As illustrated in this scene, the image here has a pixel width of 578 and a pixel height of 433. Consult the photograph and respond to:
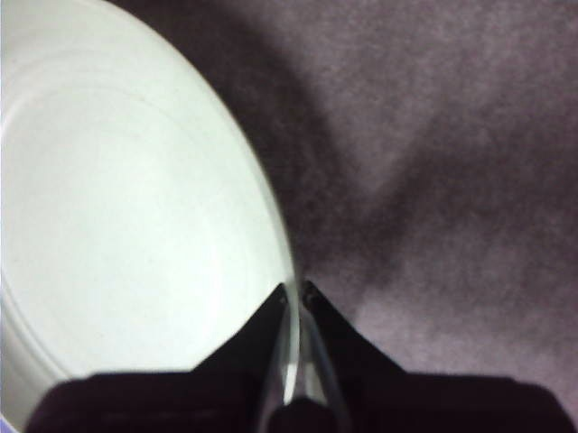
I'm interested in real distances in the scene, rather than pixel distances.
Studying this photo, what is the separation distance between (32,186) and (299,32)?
5.30 inches

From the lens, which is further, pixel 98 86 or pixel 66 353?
pixel 66 353

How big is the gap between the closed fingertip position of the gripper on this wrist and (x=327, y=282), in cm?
1.4

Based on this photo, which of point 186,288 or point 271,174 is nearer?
point 271,174

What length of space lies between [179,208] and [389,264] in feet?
0.263

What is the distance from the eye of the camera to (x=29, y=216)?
18.4 cm

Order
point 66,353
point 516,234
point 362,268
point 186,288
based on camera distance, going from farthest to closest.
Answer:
1. point 66,353
2. point 186,288
3. point 362,268
4. point 516,234

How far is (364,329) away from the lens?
140mm

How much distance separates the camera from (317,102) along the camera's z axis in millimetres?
129

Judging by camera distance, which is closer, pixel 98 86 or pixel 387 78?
pixel 387 78

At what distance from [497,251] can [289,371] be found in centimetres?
7.1

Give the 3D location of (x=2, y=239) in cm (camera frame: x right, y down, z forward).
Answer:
(-14.0, 1.2, 19.5)

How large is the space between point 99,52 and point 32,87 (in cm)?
4.0

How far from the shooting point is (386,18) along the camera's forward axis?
0.116 metres

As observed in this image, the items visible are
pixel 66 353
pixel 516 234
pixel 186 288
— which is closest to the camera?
pixel 516 234

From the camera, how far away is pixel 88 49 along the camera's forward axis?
5.77 inches

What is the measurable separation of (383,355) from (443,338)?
2.05 inches

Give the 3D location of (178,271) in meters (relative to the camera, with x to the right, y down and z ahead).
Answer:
(-0.047, 0.023, 0.161)

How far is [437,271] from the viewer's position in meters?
0.126

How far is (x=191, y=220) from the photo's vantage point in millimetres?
154

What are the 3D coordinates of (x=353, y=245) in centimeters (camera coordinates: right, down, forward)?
(1.9, 1.0, 13.5)

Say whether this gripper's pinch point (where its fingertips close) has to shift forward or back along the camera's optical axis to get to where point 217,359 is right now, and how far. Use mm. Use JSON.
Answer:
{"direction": "back", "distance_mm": 50}

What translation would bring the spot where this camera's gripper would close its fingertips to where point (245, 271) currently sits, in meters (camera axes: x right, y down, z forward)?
(-0.019, -0.005, 0.015)

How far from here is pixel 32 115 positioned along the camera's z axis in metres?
0.169

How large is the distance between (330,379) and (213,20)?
0.117 m

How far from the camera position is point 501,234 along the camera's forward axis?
0.382ft

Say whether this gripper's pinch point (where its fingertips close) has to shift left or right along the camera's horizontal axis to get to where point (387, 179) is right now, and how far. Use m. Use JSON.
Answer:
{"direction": "right", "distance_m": 0.028}
